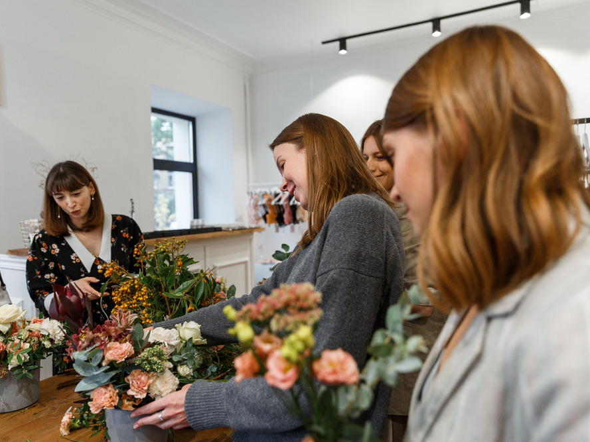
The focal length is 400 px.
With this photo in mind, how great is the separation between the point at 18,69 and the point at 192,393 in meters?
3.38

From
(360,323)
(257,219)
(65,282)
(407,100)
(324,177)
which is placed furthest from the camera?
(257,219)

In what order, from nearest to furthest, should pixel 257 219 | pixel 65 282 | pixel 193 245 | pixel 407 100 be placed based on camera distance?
pixel 407 100
pixel 65 282
pixel 193 245
pixel 257 219

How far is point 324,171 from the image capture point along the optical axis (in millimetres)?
1016

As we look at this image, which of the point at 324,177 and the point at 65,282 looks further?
the point at 65,282

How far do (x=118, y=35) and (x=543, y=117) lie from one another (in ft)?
14.3

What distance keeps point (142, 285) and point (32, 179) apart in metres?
2.70

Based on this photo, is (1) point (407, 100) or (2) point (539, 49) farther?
(2) point (539, 49)

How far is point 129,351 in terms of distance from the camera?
0.85 metres

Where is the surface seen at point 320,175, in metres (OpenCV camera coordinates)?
(0.06, -0.11, 1.02)

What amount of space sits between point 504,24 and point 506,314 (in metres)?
5.09

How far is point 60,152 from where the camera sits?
346 cm

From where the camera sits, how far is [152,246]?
11.1ft

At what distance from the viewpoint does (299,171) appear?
3.51 feet

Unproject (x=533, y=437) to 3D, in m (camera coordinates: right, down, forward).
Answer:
(0.25, 0.23, 0.42)

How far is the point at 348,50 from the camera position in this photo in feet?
17.3

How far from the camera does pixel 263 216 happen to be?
5.44m

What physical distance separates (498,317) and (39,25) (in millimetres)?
4001

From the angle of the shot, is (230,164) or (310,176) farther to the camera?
(230,164)

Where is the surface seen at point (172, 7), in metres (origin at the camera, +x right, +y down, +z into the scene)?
(-1.24, -2.18, 4.13)

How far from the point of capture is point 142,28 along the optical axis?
4.20 meters

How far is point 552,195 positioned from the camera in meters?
0.46

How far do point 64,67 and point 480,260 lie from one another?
396 centimetres
